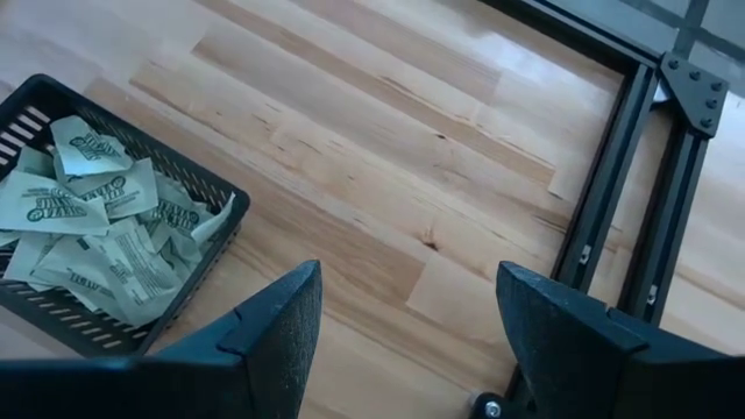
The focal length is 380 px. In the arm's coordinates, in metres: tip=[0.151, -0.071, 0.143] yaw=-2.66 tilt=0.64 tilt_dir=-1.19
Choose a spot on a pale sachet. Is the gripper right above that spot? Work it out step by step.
Pale sachet: at (40, 208)
Where the gripper would land: (378, 300)
Offset right in the image ≈ -0.202 m
Offset up in the image ≈ 0.048 m
Image right, in the arm's axes = (cos(yaw), sin(yaw)) = (cos(-2.66), sin(-2.66)) = (-0.886, -0.463)
Image up, in the arm's axes = (-sin(yaw), cos(yaw)) = (0.463, -0.886)
Move = offset right × image right + offset up × image up = -0.202 × (-0.886, -0.463) + 0.048 × (0.463, -0.886) = (0.201, 0.051) m
Goal = tip + move = (0.151, -0.071) + (0.201, 0.051) = (0.352, -0.020) m
Length of the move = √(0.201² + 0.051²) = 0.207 m
Lined up (within 0.02 m)? 0.207 ≥ 0.02, so no
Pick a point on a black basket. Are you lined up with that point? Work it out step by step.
Black basket: at (42, 103)
Where the gripper would land: (378, 300)
Offset right in the image ≈ -0.213 m
Offset up in the image ≈ 0.115 m
Image right, in the arm's axes = (cos(yaw), sin(yaw)) = (cos(-2.66), sin(-2.66)) = (-0.886, -0.463)
Image up, in the arm's axes = (-sin(yaw), cos(yaw)) = (0.463, -0.886)
Move = offset right × image right + offset up × image up = -0.213 × (-0.886, -0.463) + 0.115 × (0.463, -0.886) = (0.242, -0.003) m
Goal = tip + move = (0.151, -0.071) + (0.242, -0.003) = (0.393, -0.074) m
Length of the move = √(0.242² + (-0.003)²) = 0.242 m
Lined up (within 0.02 m)? 0.242 ≥ 0.02, so no
